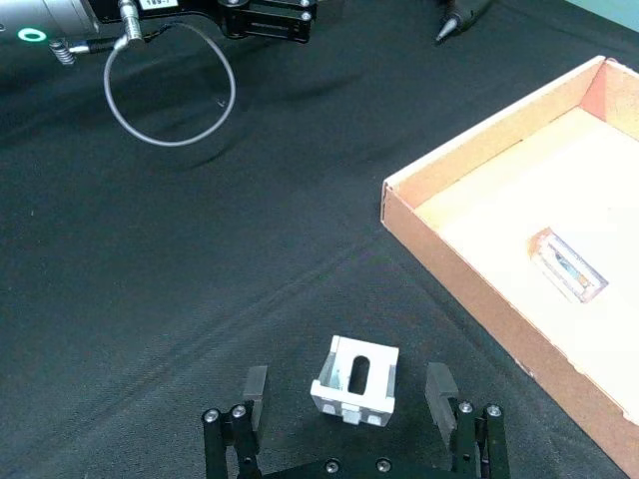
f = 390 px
<question>closest to cam between the spot at pixel (446,58) and the spot at pixel (607,193)? Return JSON.</question>
<answer>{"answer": "spot at pixel (607,193)"}</answer>
<question>what's the real distance the spot at pixel (446,58) to the spot at pixel (81,133)
I need it in m. Return JSON.</question>
<answer>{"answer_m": 0.325}</answer>
<question>checking depth order, the spot at pixel (169,114) or the spot at pixel (319,308) nearer the camera? Return JSON.</question>
<answer>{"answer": "spot at pixel (319,308)"}</answer>
<question>Measure how much further back the spot at pixel (617,134) is relative to the spot at pixel (506,239). I need it in m. Return JSON.</question>
<answer>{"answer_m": 0.045}</answer>
<question>What's the depth of the spot at pixel (81,133) in this frame in m? Return JSON.</question>
<answer>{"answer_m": 0.325}</answer>
